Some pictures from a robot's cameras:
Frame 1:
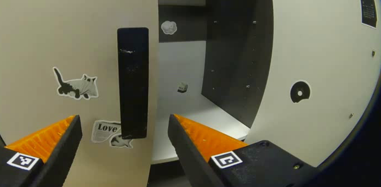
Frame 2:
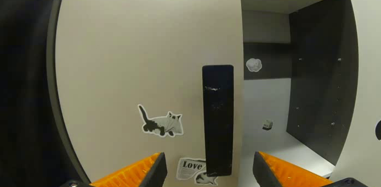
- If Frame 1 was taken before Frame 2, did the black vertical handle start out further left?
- yes
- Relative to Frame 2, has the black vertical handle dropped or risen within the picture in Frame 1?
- risen
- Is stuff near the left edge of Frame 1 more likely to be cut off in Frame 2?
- no
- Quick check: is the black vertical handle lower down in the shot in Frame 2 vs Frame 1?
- yes
